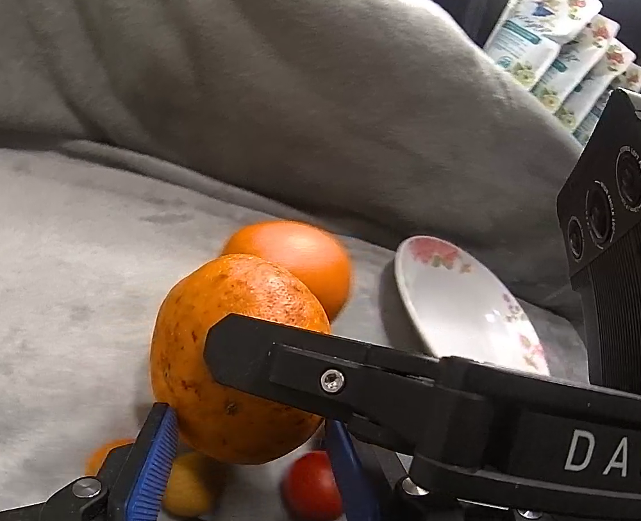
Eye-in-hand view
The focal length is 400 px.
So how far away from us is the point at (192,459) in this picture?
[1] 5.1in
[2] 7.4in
[1]
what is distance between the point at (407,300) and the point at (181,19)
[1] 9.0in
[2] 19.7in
[1]
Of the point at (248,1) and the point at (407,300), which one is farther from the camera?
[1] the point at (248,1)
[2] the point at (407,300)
[2]
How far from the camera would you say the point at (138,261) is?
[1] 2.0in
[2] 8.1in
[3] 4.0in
[2]
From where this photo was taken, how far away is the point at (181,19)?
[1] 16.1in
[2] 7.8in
[2]
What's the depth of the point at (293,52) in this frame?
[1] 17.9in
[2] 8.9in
[2]
